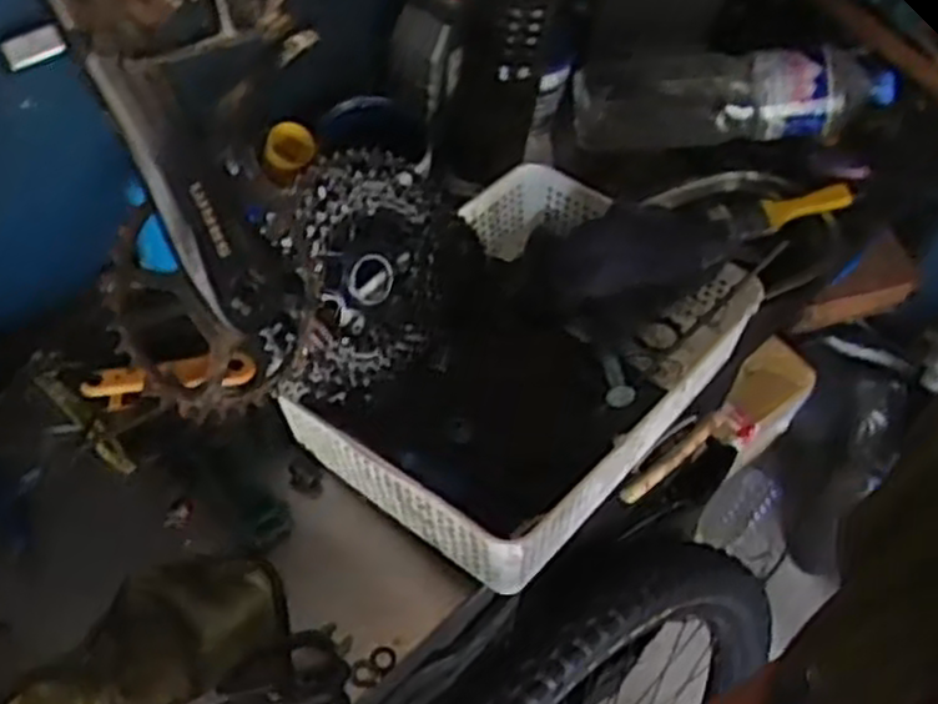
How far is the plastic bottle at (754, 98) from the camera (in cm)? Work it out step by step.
Endpoints: (573, 109), (896, 86)
Physical size ~ 32.0 cm
Size in pixels = sqrt((896 - 573)**2 + (109 - 86)**2) = 324 px
Focal length ~ 970 px
Distance = focal length * physical size / size in pixels = 970 * 32.0 / 324 = 95.8 cm
